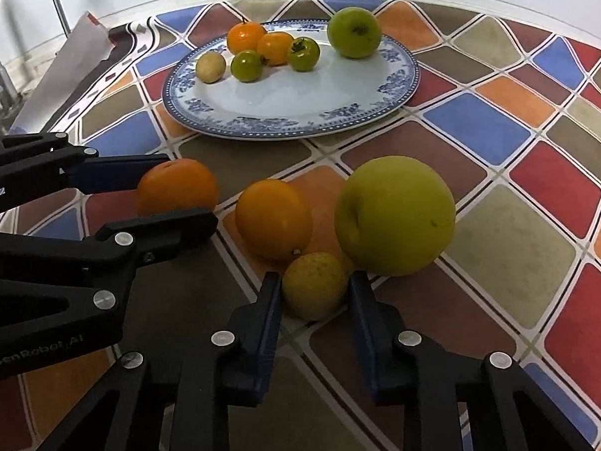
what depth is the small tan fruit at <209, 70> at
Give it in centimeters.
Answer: About 23.5 centimeters
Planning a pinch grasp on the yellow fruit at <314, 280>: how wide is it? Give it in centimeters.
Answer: About 2.5 centimeters
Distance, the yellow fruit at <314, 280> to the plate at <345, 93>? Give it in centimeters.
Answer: About 15.7 centimeters
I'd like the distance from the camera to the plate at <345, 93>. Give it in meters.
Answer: About 0.221 meters
